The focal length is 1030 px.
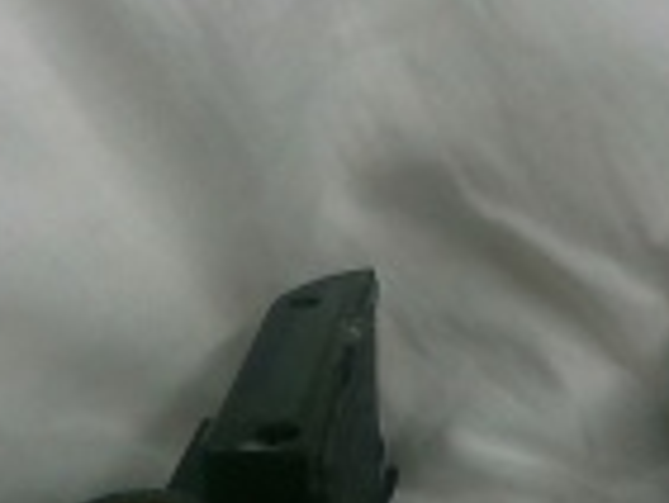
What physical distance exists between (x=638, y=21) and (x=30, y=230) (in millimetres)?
73

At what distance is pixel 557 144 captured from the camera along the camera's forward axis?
0.386ft

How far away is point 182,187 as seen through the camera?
11.5 cm

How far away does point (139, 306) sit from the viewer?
0.113 metres

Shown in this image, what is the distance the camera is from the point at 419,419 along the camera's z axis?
0.116 m

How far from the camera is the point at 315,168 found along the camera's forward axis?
115mm

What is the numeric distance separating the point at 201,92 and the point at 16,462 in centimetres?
4.3

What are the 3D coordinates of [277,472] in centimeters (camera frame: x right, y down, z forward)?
(-0.4, 1.7, 7.7)

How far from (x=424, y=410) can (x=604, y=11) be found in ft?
0.169

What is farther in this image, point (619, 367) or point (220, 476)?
point (619, 367)

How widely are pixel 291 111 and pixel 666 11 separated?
49 millimetres

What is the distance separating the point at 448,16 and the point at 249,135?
0.026 m

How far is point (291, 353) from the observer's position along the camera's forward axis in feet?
0.301

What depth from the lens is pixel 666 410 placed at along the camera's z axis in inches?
4.86

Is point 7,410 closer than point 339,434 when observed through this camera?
No

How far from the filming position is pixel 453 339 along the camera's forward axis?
4.67 inches

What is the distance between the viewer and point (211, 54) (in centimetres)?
11.4

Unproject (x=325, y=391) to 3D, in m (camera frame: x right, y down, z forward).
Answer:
(-0.001, 0.012, 0.085)

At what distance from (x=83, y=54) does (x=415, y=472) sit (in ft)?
0.187

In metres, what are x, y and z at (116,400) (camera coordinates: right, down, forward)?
(-0.023, 0.016, 0.111)
